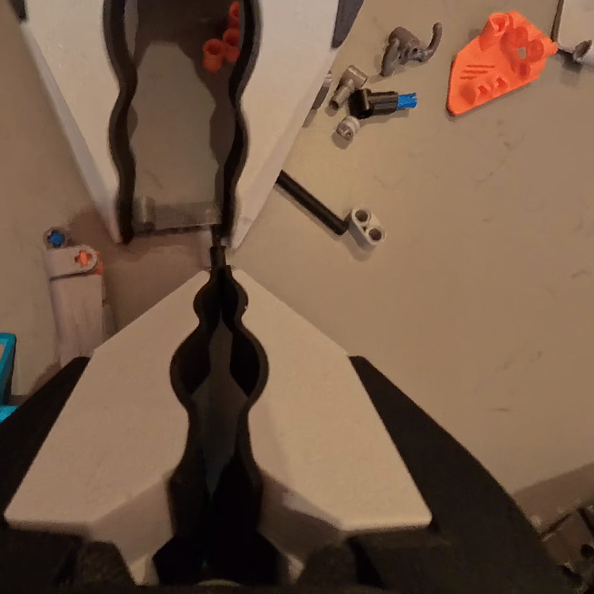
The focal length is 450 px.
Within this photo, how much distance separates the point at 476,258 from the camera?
0.180 meters

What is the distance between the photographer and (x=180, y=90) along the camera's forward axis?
0.163 metres

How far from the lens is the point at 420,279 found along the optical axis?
0.568 feet

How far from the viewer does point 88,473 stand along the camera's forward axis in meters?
0.064

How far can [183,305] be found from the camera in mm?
108

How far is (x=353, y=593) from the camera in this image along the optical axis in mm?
53

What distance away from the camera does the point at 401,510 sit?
6.8 cm

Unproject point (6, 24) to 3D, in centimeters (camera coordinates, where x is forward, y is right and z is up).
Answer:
(15.0, -10.6, 9.9)

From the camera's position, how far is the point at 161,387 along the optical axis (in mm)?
82

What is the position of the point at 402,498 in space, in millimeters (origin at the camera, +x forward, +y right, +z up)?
(70, 15, -30)

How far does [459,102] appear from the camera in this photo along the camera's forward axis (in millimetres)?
187
